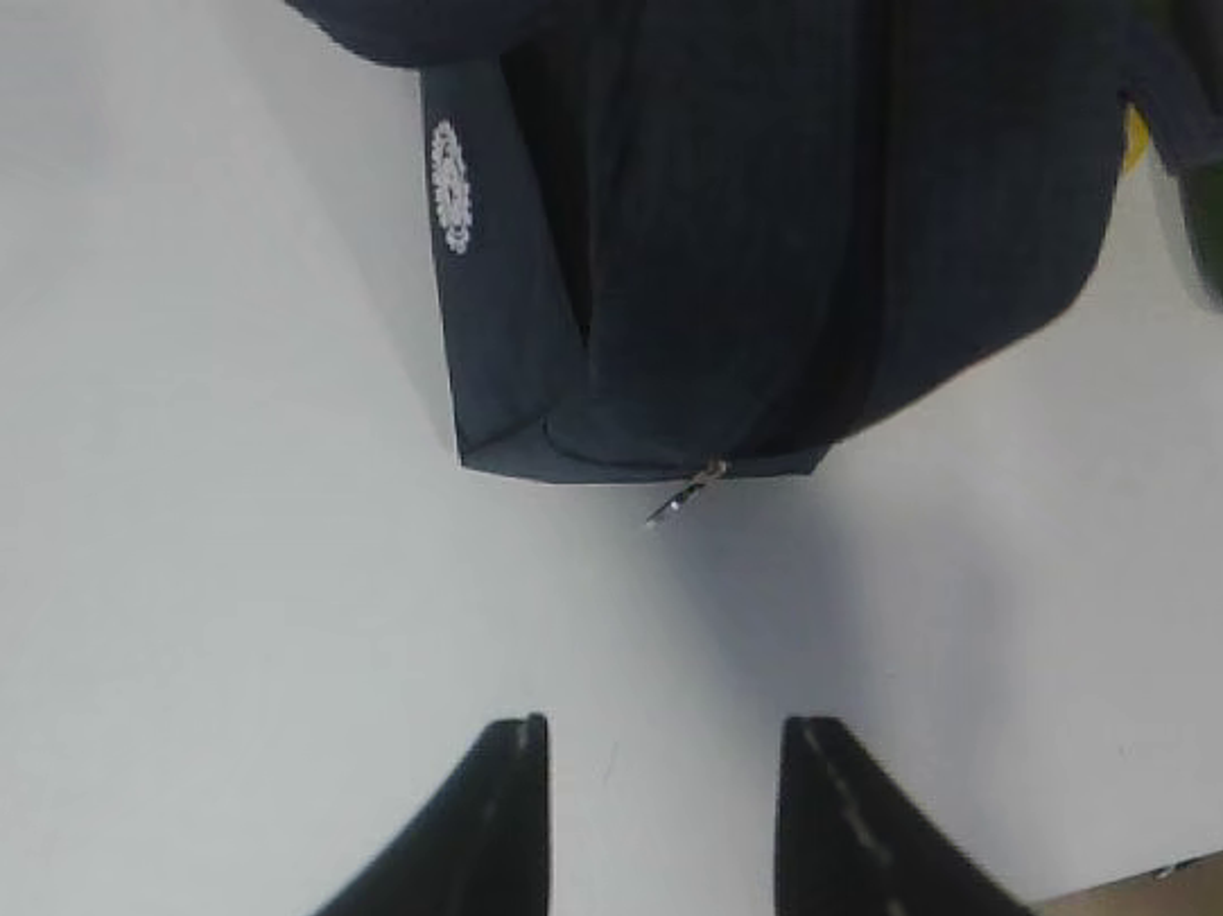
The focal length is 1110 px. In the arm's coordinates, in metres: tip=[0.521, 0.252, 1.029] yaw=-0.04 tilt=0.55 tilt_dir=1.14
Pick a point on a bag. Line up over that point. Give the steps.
Bag: pixel (740, 225)
Going straight down, the gripper lands at: (491, 720)
Offset right in the image ≈ 0.027 m
Offset up in the image ≈ 0.096 m
Image right, in the arm's axes = (cos(yaw), sin(yaw)) = (cos(-0.04), sin(-0.04)) = (0.999, -0.040)
Image up, in the arm's axes = (-sin(yaw), cos(yaw)) = (0.040, 0.999)
Move = offset right × image right + offset up × image up = 0.027 × (0.999, -0.040) + 0.096 × (0.040, 0.999) = (0.031, 0.095) m
Goal = tip + move = (0.521, 0.252) + (0.031, 0.095) = (0.552, 0.347) m
Distance to move = √(0.031² + 0.095²) = 0.100 m
Lined up before moving (within 0.02 m)? 0.100 ≥ 0.02, so no
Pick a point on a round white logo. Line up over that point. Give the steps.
Round white logo: pixel (448, 163)
Going straight down, the gripper lands at: (491, 720)
Offset right in the image ≈ -0.020 m
Offset up in the image ≈ 0.152 m
Image right, in the arm's axes = (cos(yaw), sin(yaw)) = (cos(-0.04), sin(-0.04)) = (0.999, -0.040)
Image up, in the arm's axes = (-sin(yaw), cos(yaw)) = (0.040, 0.999)
Move = offset right × image right + offset up × image up = -0.020 × (0.999, -0.040) + 0.152 × (0.040, 0.999) = (-0.014, 0.153) m
Goal = tip + move = (0.521, 0.252) + (-0.014, 0.153) = (0.507, 0.405) m
Distance to move = √((-0.014)² + 0.153²) = 0.154 m
Lined up before moving (within 0.02 m)? 0.154 ≥ 0.02, so no
